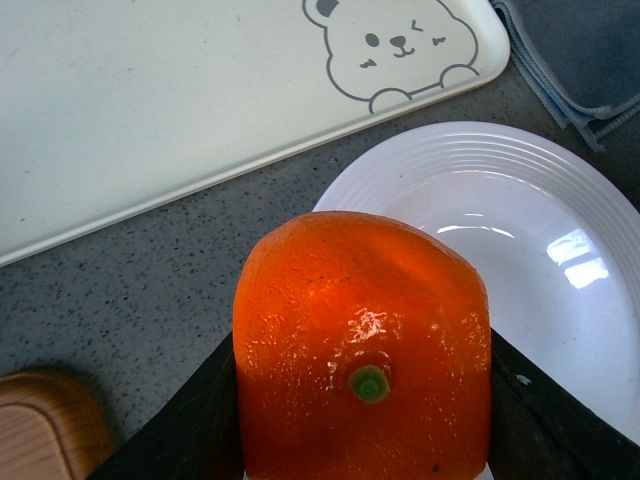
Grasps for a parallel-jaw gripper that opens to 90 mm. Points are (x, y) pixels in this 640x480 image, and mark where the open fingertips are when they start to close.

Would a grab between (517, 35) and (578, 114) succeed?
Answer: No

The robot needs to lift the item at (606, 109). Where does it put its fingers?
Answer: [[565, 120], [604, 115]]

